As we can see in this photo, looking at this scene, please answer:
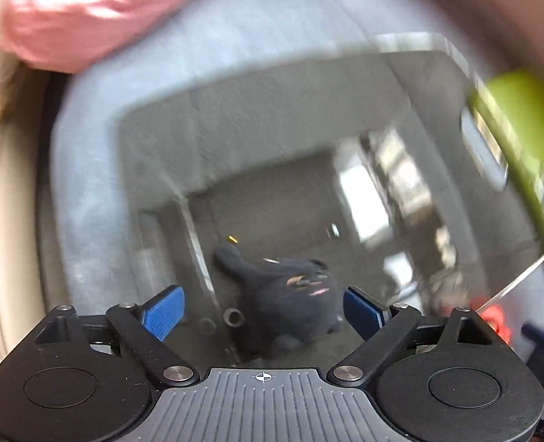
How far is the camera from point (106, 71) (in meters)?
0.32

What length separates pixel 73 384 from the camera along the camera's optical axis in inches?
1.79

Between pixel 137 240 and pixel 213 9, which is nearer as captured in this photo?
pixel 137 240

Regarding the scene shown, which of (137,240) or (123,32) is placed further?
(123,32)

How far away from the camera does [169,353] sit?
0.07 m

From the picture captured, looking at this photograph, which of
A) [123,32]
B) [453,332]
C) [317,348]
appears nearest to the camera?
[453,332]

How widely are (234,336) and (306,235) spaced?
11.0cm

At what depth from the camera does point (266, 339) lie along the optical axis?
22.7cm

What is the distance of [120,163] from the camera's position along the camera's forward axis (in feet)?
0.89

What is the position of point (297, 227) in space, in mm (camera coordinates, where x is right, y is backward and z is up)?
(23, -259, -6)

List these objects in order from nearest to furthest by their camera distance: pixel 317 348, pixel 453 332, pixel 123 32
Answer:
pixel 453 332
pixel 317 348
pixel 123 32

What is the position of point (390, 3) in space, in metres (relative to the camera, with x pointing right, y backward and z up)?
(0.222, -0.377, 0.397)

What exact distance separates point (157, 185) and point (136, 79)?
6.51 inches

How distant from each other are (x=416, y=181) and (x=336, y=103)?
0.415ft

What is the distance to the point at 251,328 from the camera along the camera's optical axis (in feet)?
0.75

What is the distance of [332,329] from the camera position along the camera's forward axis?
0.757 feet

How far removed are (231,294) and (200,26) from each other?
0.38 m

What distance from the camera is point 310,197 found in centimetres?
26.8

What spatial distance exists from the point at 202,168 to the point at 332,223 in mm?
135

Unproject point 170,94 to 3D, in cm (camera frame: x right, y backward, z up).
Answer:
(-11.8, -29.7, 14.9)

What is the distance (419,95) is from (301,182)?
21.5cm

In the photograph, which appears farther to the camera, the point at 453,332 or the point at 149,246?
the point at 149,246

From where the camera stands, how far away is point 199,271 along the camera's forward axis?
0.24m
